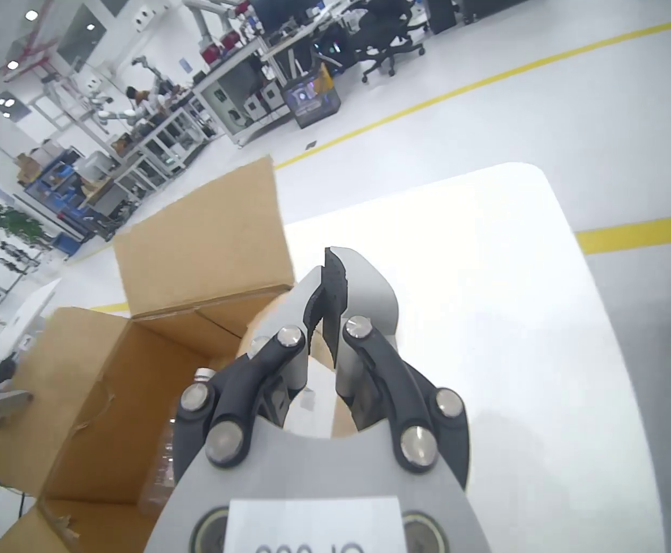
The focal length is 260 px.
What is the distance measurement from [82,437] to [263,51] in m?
3.490

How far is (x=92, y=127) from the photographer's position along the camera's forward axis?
3.975 m

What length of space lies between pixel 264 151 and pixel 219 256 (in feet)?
10.131

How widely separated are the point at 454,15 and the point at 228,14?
258.6 centimetres

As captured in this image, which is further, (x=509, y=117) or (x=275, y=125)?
(x=275, y=125)

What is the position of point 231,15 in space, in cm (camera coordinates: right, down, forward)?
(-122.2, -307.4, 266.9)

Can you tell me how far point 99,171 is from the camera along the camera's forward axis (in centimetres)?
401.0

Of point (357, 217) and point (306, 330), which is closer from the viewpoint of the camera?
point (306, 330)

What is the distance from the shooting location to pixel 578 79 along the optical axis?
1.287 metres

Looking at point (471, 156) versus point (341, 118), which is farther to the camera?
point (341, 118)

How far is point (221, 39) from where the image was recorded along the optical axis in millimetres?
3033

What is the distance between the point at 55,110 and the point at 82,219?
190.3 centimetres

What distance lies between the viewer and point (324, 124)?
2572 millimetres

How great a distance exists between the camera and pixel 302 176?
83.76 inches

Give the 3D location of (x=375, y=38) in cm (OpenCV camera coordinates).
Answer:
(40.3, -242.0, 240.8)

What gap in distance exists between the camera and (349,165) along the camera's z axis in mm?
1881

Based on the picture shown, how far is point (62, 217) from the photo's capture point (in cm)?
409.4

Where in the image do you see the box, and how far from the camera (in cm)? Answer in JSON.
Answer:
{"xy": [101, 370], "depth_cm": 31.3}
